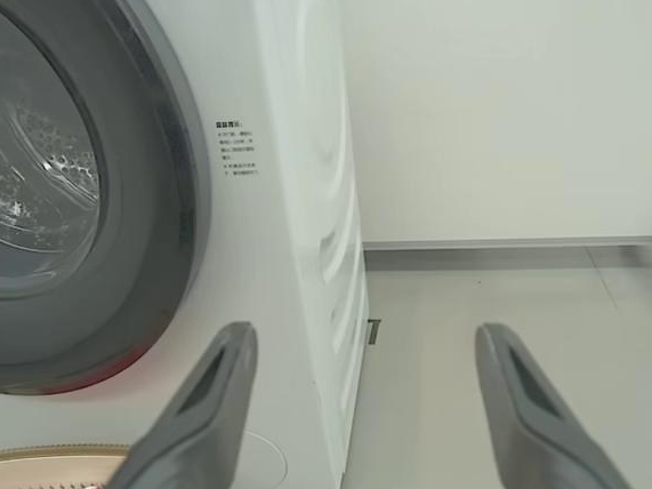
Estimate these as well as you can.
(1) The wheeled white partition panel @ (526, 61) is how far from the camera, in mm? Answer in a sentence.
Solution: In this image, the depth of the wheeled white partition panel @ (526, 61) is roughly 975 millimetres.
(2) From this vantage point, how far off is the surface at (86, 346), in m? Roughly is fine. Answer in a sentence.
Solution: From the lens, the surface at (86, 346) is about 0.52 metres away.
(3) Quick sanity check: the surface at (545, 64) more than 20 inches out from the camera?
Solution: yes
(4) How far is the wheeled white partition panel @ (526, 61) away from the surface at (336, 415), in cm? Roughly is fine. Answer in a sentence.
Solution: A straight line from the wheeled white partition panel @ (526, 61) to the surface at (336, 415) would be 69 centimetres long.
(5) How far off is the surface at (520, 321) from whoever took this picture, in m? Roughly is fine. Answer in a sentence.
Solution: From the lens, the surface at (520, 321) is about 0.99 metres away.
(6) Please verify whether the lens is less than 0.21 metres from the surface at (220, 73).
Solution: no
